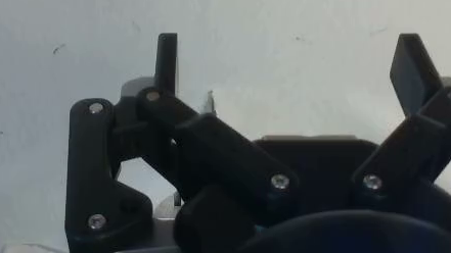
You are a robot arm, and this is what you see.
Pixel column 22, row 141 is 0 mm above the tabletop.
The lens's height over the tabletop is 497 mm.
